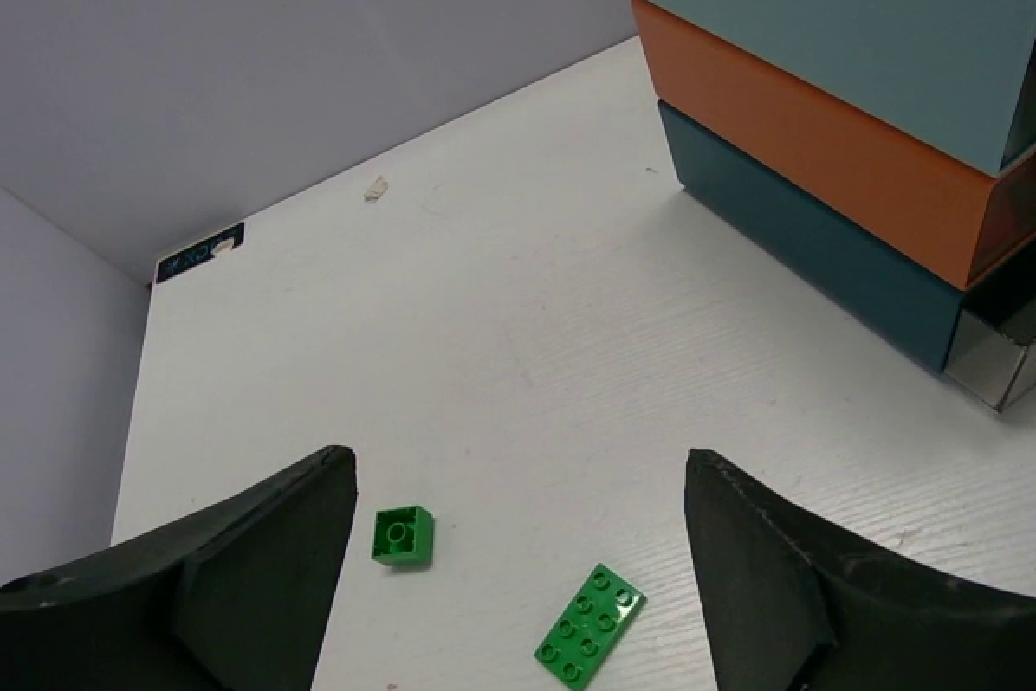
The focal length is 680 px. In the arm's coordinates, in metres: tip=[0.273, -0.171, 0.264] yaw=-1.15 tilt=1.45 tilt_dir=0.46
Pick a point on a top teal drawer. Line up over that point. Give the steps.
Top teal drawer: at (976, 58)
Spot straight below the gripper: (685, 663)
Offset right in the picture: about 0.140 m
Offset up in the picture: about 0.142 m
Picture right, in the arm's axes = (cos(yaw), sin(yaw)) = (cos(-1.15), sin(-1.15)) = (0.408, -0.913)
Picture up, in the arm's axes = (-sin(yaw), cos(yaw)) = (0.913, 0.408)
Move = offset right * picture right + offset up * picture up = 0.140 * (0.408, -0.913) + 0.142 * (0.913, 0.408) = (0.187, -0.070) m
Target = tip + move = (0.273, -0.171) + (0.187, -0.070) = (0.460, -0.241) m
Distance to move = sqrt(0.187^2 + (-0.070)^2) = 0.200 m
Lined up before moving (within 0.02 m)? 0.200 >= 0.02, so no
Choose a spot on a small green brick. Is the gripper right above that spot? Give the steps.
Small green brick: at (582, 638)
Spot straight below the gripper: (685, 663)
Offset right in the picture: about -0.053 m
Offset up in the picture: about 0.014 m
Picture right, in the arm's axes = (cos(yaw), sin(yaw)) = (cos(-1.15), sin(-1.15)) = (0.408, -0.913)
Picture up, in the arm's axes = (-sin(yaw), cos(yaw)) = (0.913, 0.408)
Move = offset right * picture right + offset up * picture up = -0.053 * (0.408, -0.913) + 0.014 * (0.913, 0.408) = (-0.009, 0.054) m
Target = tip + move = (0.273, -0.171) + (-0.009, 0.054) = (0.264, -0.117) m
Distance to move = sqrt((-0.009)^2 + 0.054^2) = 0.055 m
Lined up (within 0.02 m)? 0.055 >= 0.02, so no
